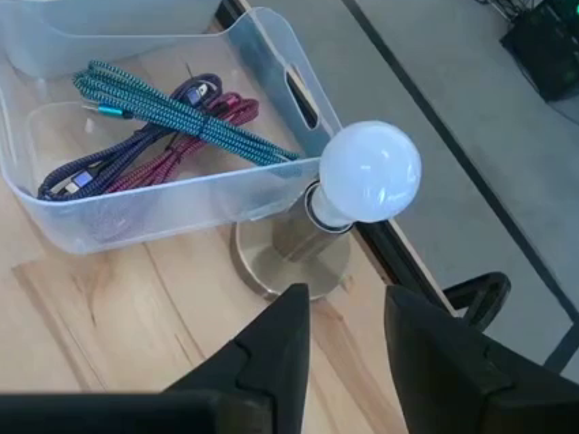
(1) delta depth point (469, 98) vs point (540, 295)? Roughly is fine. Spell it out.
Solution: thirty-nine centimetres
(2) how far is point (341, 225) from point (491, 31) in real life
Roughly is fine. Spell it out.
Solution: two hundred seventy centimetres
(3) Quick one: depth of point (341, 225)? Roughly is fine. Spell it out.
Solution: twenty-nine centimetres
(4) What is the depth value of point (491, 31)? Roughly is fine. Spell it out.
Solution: two hundred fifty centimetres
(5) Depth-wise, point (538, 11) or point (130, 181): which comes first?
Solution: point (130, 181)
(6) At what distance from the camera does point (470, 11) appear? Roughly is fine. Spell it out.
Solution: two hundred fifty centimetres
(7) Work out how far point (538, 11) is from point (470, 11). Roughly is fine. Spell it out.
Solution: thirty-six centimetres
